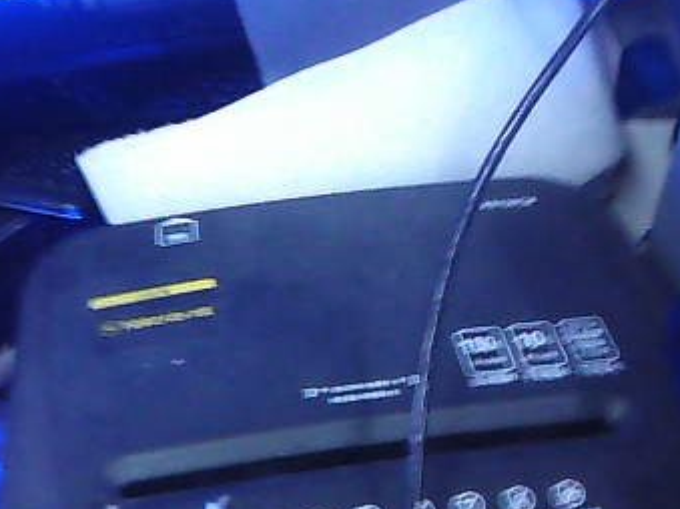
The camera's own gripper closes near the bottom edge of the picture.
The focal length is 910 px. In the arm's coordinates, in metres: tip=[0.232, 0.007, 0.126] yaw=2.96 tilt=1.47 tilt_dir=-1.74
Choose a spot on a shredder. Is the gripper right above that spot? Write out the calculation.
Shredder: at (356, 413)
Spot straight below the gripper: below the picture
Offset right in the picture ≈ 0.032 m
Offset up in the picture ≈ 0.204 m
Picture right, in the arm's axes = (cos(yaw), sin(yaw)) = (cos(2.96), sin(2.96)) = (-0.984, 0.181)
Picture up, in the arm's axes = (-sin(yaw), cos(yaw)) = (-0.181, -0.984)
Move = offset right × picture right + offset up × picture up = 0.032 × (-0.984, 0.181) + 0.204 × (-0.181, -0.984) = (-0.068, -0.195) m
New position = tip + move = (0.232, 0.007) + (-0.068, -0.195) = (0.164, -0.188) m
Length of the move = √((-0.068)² + (-0.195)²) = 0.207 m
Lined up (within 0.02 m)? 0.207 ≥ 0.02, so no
